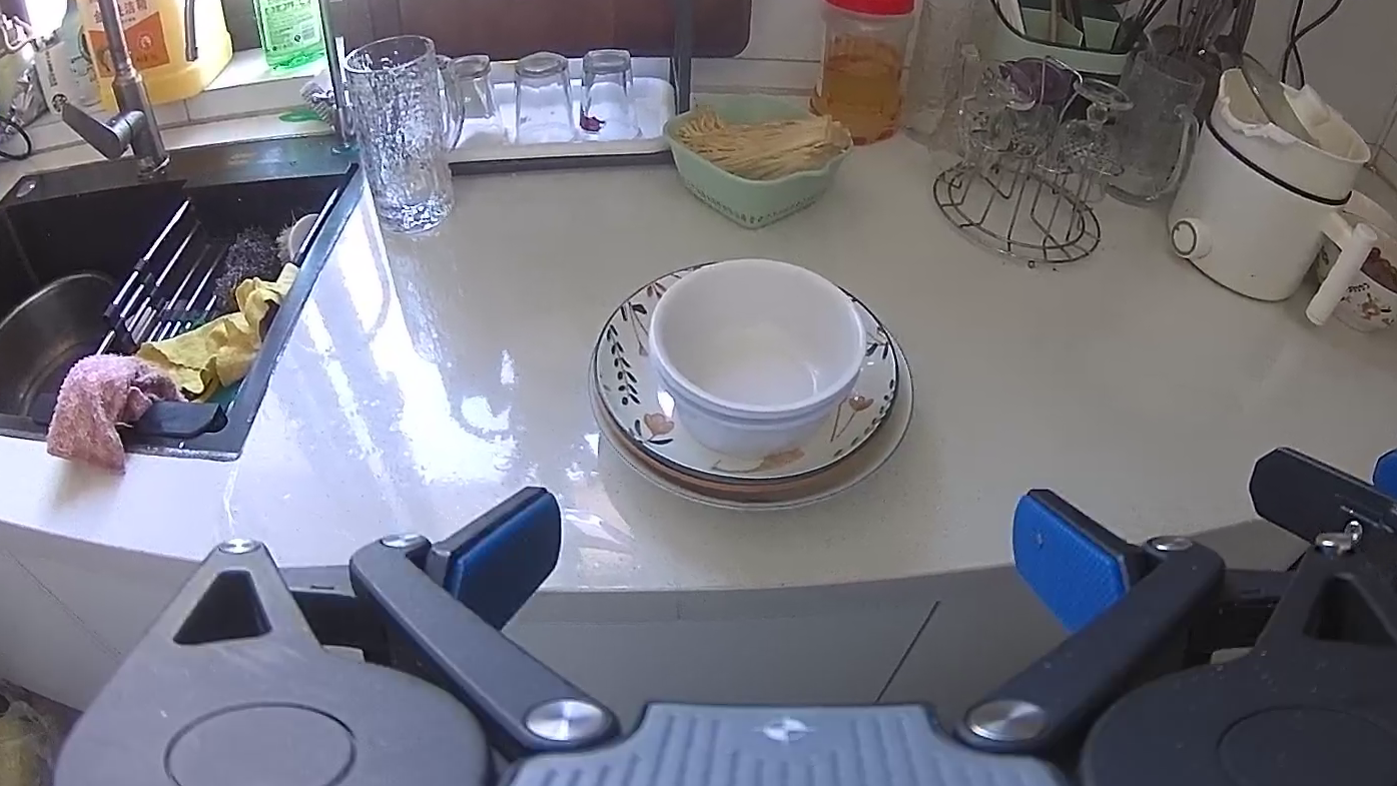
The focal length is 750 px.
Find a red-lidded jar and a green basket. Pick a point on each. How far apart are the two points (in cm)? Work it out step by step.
Red-lidded jar: pixel (866, 56), depth: about 71.8 cm
Green basket: pixel (756, 156), depth: about 61.1 cm
Difference in the image plane: about 16.7 cm
Depth difference = 71.8 - 61.1 = 10.7 cm
Distance = sqrt(difference in the image plane^2 + depth difference^2) = sqrt(16.7^2 + 10.7^2) = 19.8 cm
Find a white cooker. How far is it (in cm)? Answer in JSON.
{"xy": [1262, 196], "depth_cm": 57.9}
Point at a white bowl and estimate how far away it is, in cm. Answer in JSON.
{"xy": [756, 361], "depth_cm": 46.8}
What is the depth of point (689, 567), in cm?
39.7
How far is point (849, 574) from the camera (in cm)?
40.3
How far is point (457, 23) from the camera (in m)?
0.64
